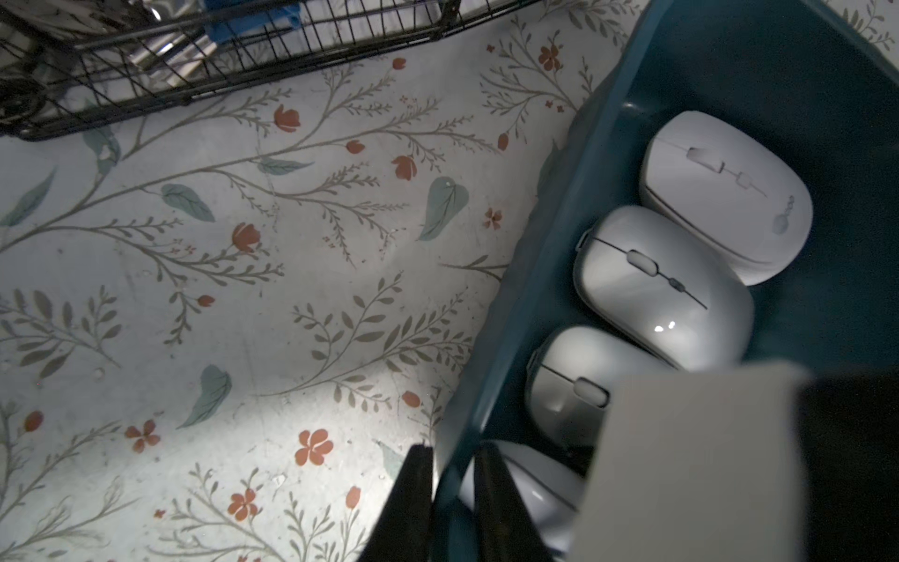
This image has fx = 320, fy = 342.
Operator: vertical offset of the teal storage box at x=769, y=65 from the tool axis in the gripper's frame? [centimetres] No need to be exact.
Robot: 10 centimetres up
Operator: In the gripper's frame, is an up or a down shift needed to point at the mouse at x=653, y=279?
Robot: up
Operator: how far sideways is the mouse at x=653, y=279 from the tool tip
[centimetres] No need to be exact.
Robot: 9 centimetres right
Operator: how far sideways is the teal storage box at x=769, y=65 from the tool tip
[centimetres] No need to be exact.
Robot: 14 centimetres right
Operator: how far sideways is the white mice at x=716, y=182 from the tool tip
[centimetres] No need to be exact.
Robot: 12 centimetres right
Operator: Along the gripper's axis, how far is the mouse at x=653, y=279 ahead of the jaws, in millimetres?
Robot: 57 millimetres
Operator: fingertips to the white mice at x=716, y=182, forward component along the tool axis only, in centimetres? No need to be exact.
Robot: 9 centimetres
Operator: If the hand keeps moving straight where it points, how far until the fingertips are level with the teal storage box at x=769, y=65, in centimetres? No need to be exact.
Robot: 10 centimetres
